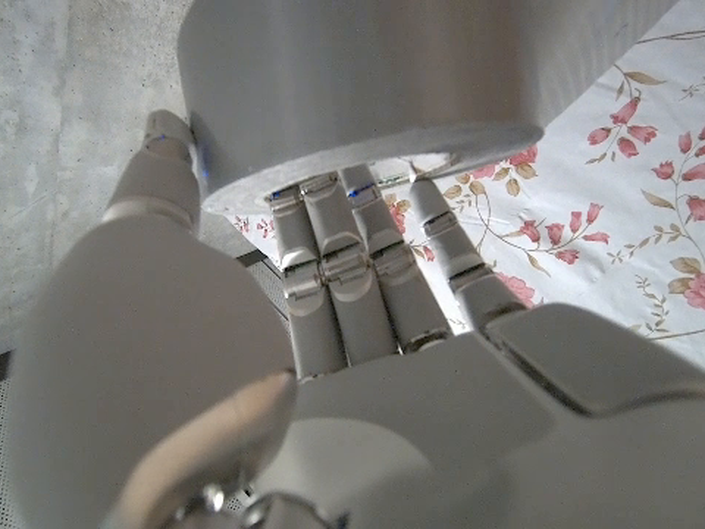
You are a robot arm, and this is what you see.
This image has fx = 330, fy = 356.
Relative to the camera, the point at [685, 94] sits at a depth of 42.9 cm.
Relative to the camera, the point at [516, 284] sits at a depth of 53.1 cm.
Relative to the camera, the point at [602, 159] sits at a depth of 46.7 cm.
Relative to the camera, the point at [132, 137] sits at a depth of 80.2 cm.
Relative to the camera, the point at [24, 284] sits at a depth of 77.0 cm.
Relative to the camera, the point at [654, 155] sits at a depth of 44.9 cm.
